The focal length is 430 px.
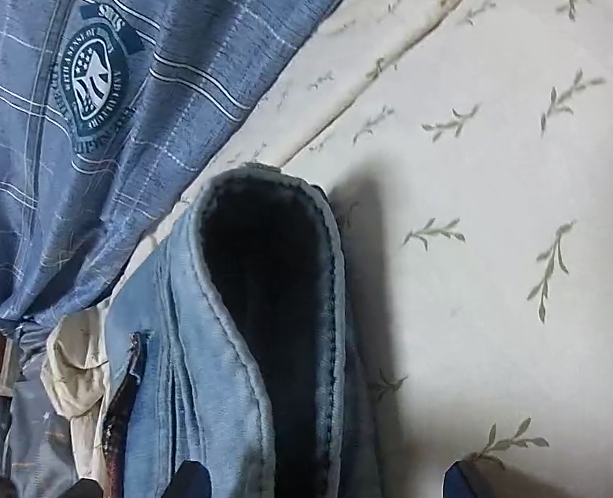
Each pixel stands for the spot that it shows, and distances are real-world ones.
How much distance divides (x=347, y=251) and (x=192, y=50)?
0.26m

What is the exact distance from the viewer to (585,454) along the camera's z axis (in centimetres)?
7.9

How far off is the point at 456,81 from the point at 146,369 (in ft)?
0.62

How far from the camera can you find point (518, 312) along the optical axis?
0.11 meters

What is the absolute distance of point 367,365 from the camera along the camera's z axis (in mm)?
154

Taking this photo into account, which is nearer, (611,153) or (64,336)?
(611,153)

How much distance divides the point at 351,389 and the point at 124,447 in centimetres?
12.4

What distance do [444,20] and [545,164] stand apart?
0.353 feet

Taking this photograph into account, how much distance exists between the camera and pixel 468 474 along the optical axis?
0.300 ft

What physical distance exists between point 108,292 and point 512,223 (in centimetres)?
57.2

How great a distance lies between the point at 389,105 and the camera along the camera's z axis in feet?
0.65

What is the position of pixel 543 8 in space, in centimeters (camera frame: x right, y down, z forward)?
(8.5, -9.8, 12.9)

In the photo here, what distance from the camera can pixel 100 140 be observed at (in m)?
0.40

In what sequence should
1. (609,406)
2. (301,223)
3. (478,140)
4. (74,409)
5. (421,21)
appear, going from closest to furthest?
(609,406)
(478,140)
(301,223)
(421,21)
(74,409)

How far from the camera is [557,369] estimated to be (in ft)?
0.31

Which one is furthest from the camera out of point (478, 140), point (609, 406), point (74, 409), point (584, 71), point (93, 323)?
point (93, 323)

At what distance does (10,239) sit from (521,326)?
27.79 inches

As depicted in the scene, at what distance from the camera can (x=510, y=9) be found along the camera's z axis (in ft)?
0.47

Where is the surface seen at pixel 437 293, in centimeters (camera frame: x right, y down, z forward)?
(4.4, 1.4, 13.9)

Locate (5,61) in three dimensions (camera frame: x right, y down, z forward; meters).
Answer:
(-0.348, -0.248, 0.388)

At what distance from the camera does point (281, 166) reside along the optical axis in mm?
277

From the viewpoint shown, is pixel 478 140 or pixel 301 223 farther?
pixel 301 223

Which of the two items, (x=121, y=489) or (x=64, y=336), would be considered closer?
(x=121, y=489)
